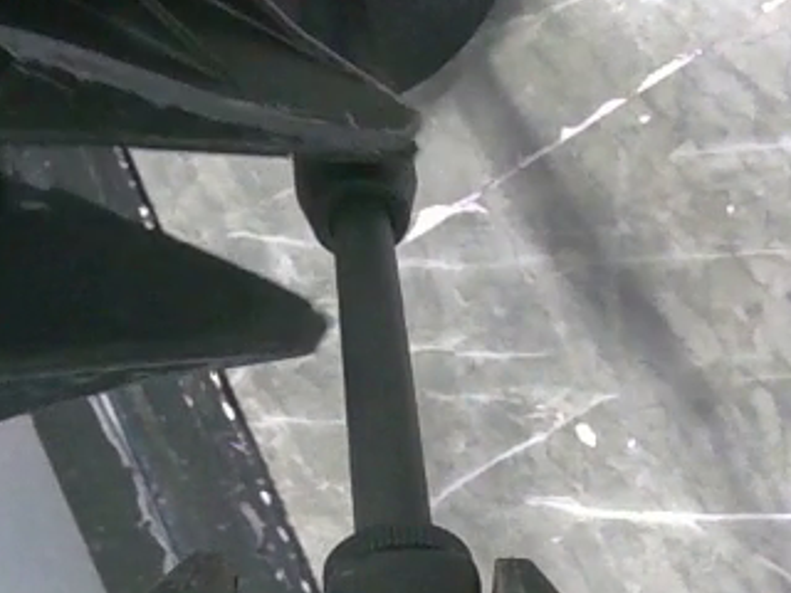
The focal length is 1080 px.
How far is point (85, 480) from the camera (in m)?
0.484
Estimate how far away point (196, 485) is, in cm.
44.7
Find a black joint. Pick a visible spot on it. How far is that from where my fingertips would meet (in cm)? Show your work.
Where the fingertips would meet: at (363, 577), depth: about 14.9 cm
Black joint: at (337, 181), depth: about 19.4 cm
Ahead = object depth - fingertip depth = 19.4 - 14.9 = 4.5 cm
Right of the fingertips: about -0.6 cm
Down from the fingertips: about -6.6 cm
Straight-line distance = sqrt(ahead^2 + right^2 + down^2) = sqrt(4.5^2 + (-0.6)^2 + (-6.6)^2) = 8.0 cm
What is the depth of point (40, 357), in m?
0.198
